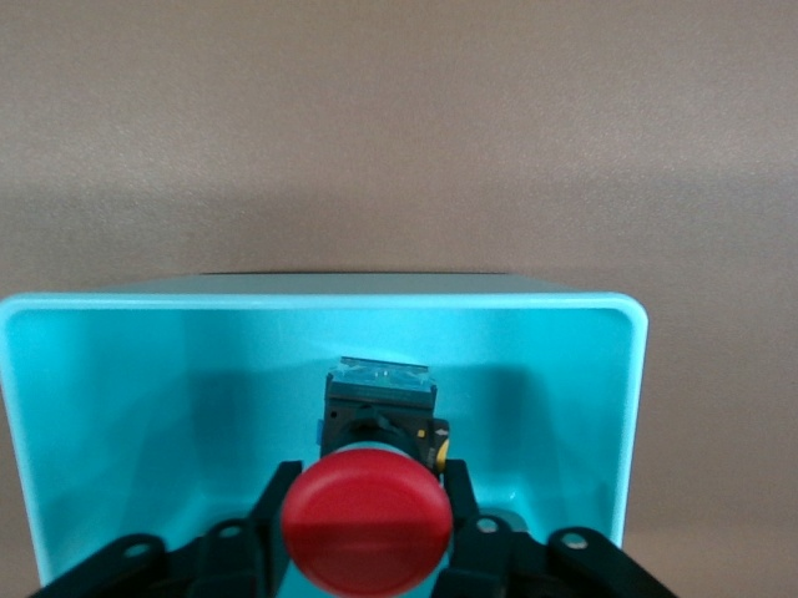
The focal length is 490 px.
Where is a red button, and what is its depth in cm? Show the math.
Position in the image: (367, 513)
Edges: (282, 523), (451, 523)
Size in the image = 451 - 282 = 169 px
Physical size ≈ 3.8 cm
Depth = focal length · physical size / size in the image = 490 · 3.8 / 169 = 11.0 cm
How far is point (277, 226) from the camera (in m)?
0.167
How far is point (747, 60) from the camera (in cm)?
15.7
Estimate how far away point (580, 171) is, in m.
0.164
